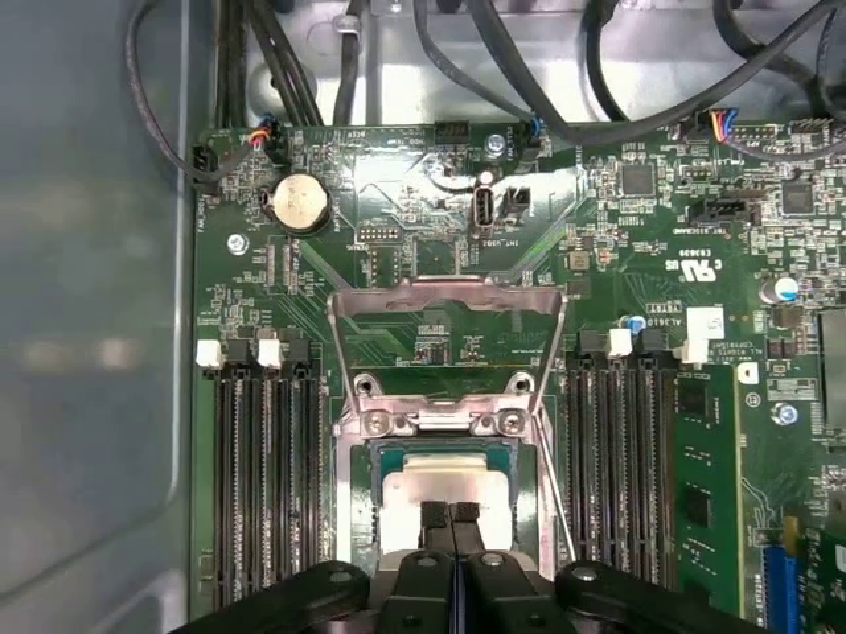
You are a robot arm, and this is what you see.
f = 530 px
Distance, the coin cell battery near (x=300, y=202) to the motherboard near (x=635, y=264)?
12.2cm
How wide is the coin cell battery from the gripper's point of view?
2.0cm
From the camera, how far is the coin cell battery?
18.6cm
